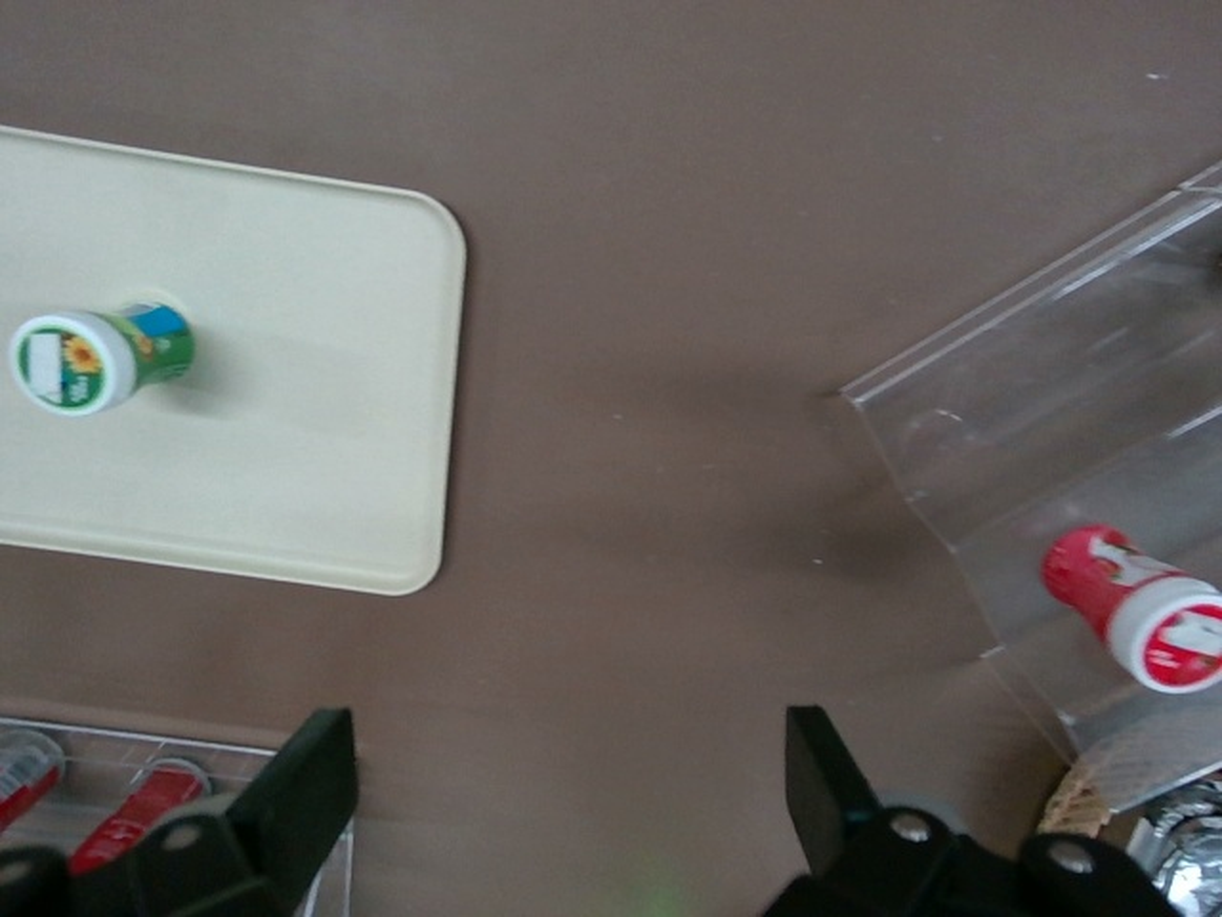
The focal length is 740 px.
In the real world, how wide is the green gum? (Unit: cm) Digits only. 5.1
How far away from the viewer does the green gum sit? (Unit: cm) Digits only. 38.1
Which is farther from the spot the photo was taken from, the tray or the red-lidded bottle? tray
